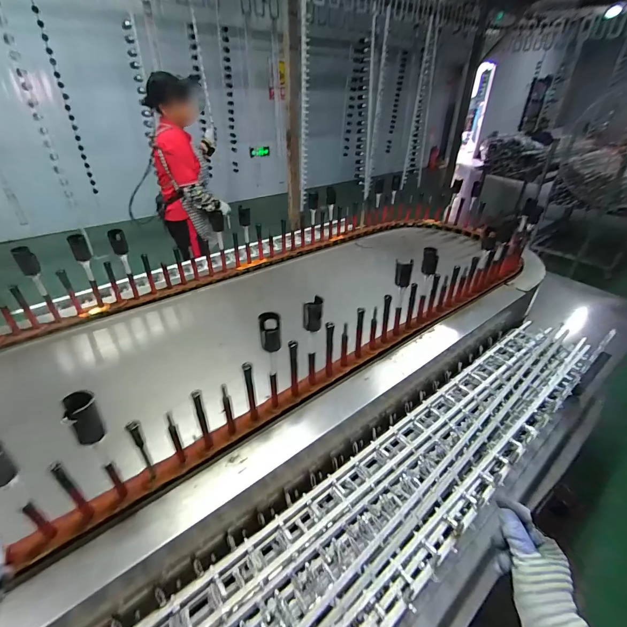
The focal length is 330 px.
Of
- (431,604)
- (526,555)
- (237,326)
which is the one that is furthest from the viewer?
(237,326)

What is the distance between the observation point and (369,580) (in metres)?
0.574

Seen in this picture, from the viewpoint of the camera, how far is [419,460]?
30.17 inches

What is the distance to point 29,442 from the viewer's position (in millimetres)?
870

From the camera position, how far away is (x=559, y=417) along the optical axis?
90.8cm

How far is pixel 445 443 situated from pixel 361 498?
25.0 centimetres

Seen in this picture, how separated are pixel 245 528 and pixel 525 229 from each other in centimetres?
136.6

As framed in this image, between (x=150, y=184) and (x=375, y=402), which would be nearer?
(x=375, y=402)

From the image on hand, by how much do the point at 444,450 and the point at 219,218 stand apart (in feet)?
5.817

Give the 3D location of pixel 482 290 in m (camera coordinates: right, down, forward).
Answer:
(0.573, -0.079, 1.122)

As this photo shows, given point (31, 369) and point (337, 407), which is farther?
point (31, 369)

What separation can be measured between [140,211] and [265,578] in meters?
1.974

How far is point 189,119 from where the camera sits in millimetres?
1854

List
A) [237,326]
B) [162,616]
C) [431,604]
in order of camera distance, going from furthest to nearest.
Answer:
[237,326] → [431,604] → [162,616]

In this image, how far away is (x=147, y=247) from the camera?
6.859 feet

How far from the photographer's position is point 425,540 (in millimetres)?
621

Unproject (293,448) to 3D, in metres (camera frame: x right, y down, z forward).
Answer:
(-0.042, 0.287, 0.707)

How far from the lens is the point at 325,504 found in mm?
712

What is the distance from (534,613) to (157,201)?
221.7 cm

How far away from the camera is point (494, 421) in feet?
2.779

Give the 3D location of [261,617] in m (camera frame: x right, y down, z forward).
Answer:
(-0.086, 0.499, 0.545)

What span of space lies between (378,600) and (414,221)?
1518 millimetres
